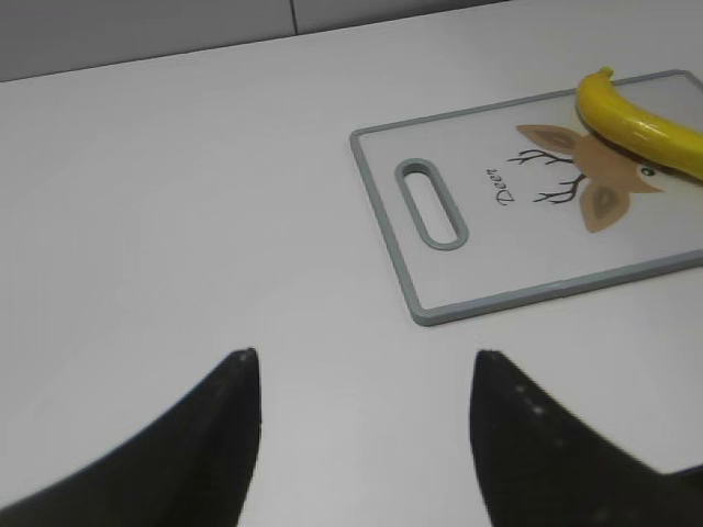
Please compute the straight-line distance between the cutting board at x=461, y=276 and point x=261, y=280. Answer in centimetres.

15.6 cm

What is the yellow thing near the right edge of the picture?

A banana

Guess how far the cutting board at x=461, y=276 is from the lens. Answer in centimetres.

41.1 cm

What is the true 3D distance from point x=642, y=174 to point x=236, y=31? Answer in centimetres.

47.1 cm

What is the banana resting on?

The banana is resting on the white board with the grey rim.

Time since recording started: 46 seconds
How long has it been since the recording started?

46 seconds

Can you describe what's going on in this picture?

A white tabletop holds a white board with a grey rim, a handle slot and a drawing of a deer's head. A yellow banana lies at the right side of the view. Two dark, blurry gripper fingers reach in from the bottom edge.

